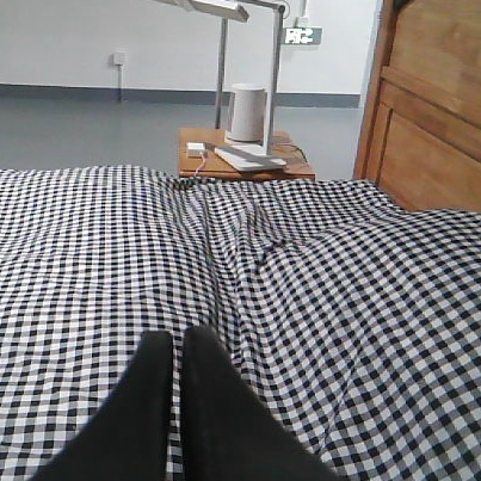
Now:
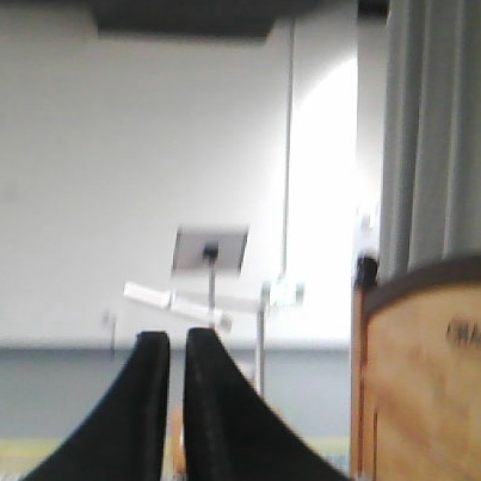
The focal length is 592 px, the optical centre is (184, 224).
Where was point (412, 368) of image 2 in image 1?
[442, 50]
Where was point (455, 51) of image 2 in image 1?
out of view
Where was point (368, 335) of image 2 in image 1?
[396, 27]
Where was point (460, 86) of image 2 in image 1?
out of view
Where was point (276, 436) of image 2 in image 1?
on the gripper
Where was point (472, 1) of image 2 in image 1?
out of view
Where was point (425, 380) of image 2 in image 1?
[455, 60]
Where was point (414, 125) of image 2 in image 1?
out of view
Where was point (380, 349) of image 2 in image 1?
[407, 40]
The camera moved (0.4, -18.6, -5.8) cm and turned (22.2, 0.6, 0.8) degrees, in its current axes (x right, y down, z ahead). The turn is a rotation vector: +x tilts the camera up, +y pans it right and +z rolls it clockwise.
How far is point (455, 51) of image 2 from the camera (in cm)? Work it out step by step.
Match in image 1: out of view, so can't triangulate
Estimated depth ≈ 127.7 cm
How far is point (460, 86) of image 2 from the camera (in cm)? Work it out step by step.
Match in image 1: out of view, so can't triangulate
Estimated depth ≈ 123.6 cm
